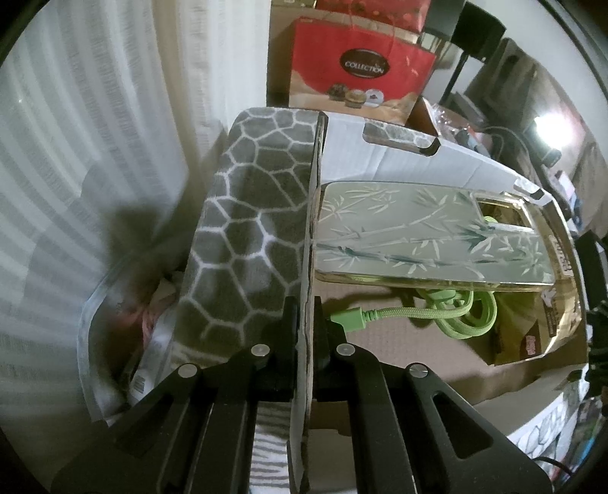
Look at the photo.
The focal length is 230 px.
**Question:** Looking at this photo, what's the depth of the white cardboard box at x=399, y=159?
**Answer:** 0.138 m

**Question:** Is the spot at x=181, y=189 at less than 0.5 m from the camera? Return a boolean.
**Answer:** true

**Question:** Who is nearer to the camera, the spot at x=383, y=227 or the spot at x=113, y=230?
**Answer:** the spot at x=383, y=227

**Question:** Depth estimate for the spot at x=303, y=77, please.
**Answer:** 0.436 m

